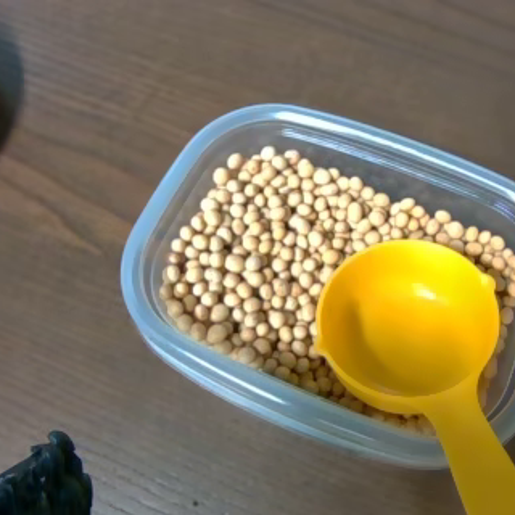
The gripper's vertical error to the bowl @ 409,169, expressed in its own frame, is 2.5 cm up.
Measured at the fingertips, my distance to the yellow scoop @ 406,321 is 12.5 cm.
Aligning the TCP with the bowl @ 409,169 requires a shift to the right.
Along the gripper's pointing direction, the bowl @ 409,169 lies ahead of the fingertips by 14.9 cm.
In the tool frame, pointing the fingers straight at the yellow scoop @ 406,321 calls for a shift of 3.1 cm right and 3.0 cm down.
